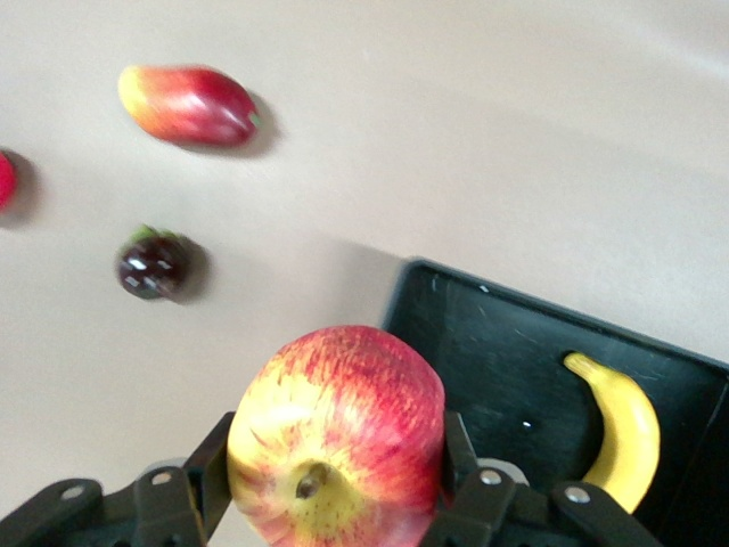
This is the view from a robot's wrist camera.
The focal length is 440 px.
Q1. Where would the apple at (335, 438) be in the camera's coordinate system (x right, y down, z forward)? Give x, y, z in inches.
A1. [-0.3, 1.7, 4.6]

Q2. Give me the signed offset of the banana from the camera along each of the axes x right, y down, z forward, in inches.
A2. [8.5, 6.3, 14.6]

